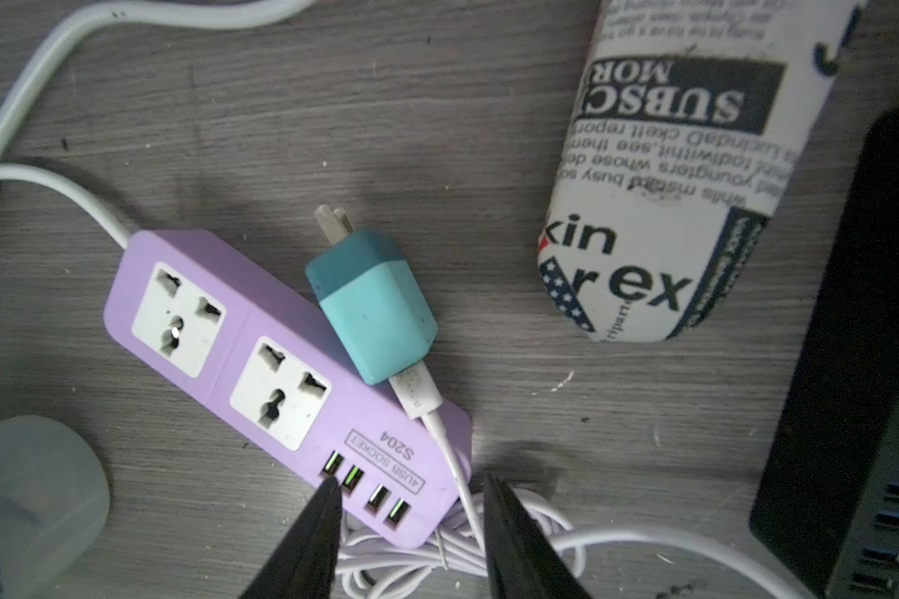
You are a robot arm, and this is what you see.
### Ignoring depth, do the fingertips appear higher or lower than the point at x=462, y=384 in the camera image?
lower

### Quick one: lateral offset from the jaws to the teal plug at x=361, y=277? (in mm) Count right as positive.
-19

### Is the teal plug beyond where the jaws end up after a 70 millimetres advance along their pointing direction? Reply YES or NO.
NO

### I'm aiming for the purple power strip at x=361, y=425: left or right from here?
left

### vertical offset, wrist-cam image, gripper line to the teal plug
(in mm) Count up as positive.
+46

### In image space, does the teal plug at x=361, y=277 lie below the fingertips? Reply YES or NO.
NO

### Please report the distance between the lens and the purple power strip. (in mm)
126

